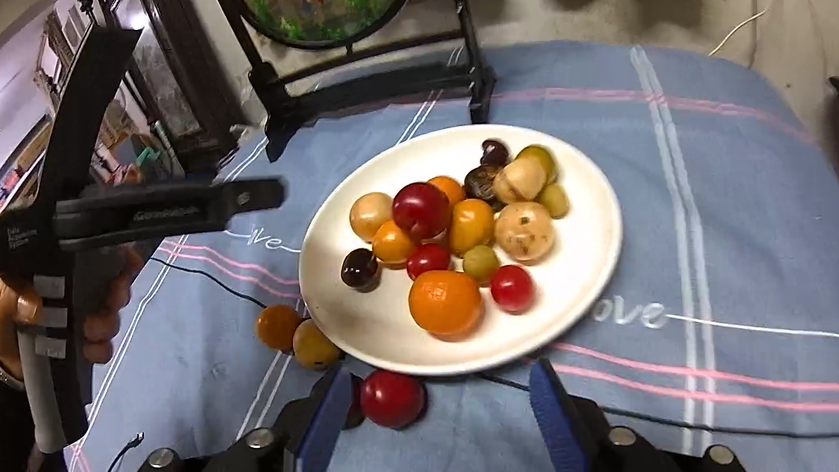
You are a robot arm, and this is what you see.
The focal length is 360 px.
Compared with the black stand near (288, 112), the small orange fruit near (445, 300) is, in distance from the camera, closer.
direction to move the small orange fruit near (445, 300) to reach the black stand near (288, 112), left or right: left
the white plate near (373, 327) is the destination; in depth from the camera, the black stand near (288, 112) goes closer
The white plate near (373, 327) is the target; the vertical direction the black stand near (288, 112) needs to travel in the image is down.
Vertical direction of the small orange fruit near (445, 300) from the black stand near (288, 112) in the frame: down
